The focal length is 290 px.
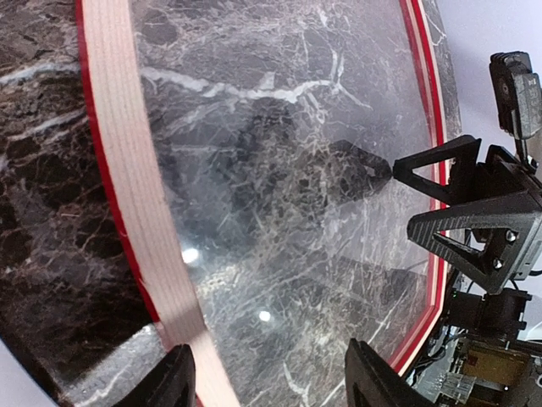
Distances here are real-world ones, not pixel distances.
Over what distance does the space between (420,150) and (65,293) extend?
317mm

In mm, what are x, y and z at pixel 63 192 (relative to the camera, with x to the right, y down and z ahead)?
(-68, -4, 82)

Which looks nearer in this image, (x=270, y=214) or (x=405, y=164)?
(x=270, y=214)

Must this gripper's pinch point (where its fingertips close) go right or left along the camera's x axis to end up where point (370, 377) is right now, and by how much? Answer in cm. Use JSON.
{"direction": "right", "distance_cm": 2.7}

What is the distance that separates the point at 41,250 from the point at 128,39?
75 mm

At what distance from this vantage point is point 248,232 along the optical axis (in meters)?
0.136

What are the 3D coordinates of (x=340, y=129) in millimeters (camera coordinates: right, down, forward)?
(48, -48, 176)

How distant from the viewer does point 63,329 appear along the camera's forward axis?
8.3 centimetres

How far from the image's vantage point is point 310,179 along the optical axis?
161mm

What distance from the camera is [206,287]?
0.403 ft

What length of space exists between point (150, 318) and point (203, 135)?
78 millimetres

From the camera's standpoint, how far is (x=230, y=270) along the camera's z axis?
0.131 metres

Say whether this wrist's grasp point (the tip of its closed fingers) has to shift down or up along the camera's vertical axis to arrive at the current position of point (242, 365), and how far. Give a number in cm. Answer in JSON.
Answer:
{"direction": "down", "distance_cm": 3.3}

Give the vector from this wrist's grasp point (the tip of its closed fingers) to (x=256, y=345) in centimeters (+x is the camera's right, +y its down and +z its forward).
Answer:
(-0.7, 2.2, 5.3)

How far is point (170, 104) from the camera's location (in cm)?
10.5

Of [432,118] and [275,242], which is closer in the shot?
[275,242]

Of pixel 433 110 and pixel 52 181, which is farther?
pixel 433 110

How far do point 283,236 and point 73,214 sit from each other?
0.101 meters

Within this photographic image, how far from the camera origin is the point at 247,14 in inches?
4.85

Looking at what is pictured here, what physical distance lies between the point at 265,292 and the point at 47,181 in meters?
0.113

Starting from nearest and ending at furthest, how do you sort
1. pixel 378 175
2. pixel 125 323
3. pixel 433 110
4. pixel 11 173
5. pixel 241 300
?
pixel 11 173 < pixel 125 323 < pixel 241 300 < pixel 378 175 < pixel 433 110

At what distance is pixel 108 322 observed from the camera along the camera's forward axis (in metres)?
0.095

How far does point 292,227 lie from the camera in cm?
15.5

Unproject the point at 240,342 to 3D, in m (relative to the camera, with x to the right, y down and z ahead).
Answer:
(-0.012, 0.071, 0.138)

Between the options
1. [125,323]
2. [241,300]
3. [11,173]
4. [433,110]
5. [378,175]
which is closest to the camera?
[11,173]

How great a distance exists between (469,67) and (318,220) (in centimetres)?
48.5

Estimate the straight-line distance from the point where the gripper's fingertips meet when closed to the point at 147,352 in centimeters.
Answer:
5.4
